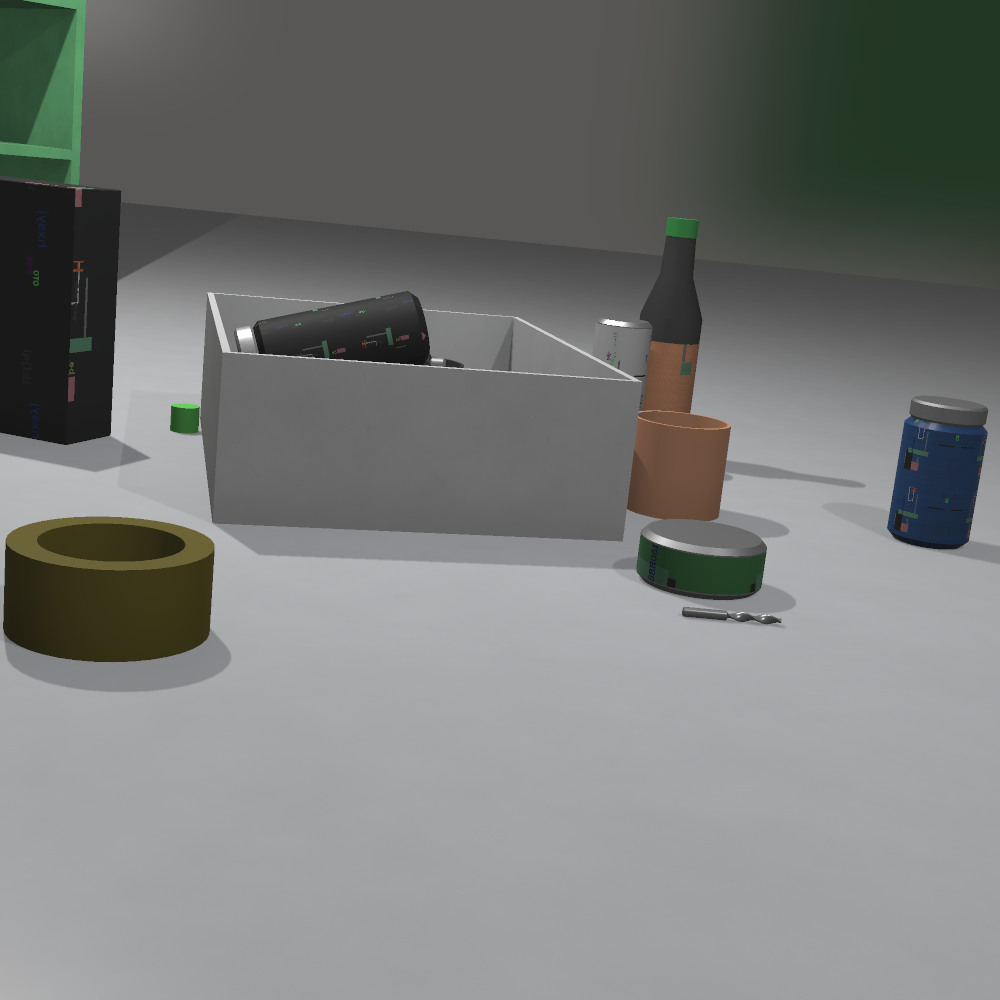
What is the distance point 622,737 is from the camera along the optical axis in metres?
0.709

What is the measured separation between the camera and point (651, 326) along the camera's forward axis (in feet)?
4.515

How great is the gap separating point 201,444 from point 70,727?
65.3 cm

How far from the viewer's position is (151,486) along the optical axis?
1.115 m

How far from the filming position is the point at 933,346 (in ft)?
9.723

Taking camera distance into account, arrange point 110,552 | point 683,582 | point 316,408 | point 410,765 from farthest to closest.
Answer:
point 316,408
point 683,582
point 110,552
point 410,765

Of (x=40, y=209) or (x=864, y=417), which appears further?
(x=864, y=417)

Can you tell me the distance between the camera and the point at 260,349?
45.82 inches

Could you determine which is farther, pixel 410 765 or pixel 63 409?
pixel 63 409

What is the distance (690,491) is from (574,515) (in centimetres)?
13.6

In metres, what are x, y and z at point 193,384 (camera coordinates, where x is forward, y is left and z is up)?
(1.593, 0.331, 0.125)

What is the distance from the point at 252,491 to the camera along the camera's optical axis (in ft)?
3.367

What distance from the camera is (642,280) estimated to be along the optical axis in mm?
4060

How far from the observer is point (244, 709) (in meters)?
0.695

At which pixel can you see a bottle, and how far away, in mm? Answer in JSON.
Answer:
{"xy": [673, 323], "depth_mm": 1394}

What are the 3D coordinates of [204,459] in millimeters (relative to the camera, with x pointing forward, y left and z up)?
(1227, 246, 34)

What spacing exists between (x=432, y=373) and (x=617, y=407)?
0.139 metres

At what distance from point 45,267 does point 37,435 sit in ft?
0.461
